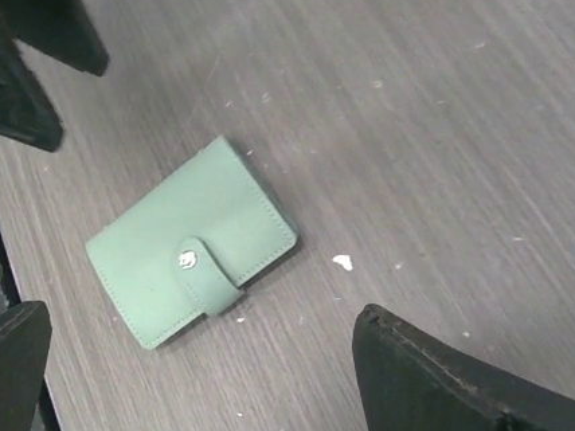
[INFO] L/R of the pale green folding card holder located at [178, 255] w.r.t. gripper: Left.
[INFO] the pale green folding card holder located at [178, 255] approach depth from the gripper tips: 0.115 m.
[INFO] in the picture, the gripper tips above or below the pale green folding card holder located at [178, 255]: Below.
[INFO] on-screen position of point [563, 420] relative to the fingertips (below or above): Below.
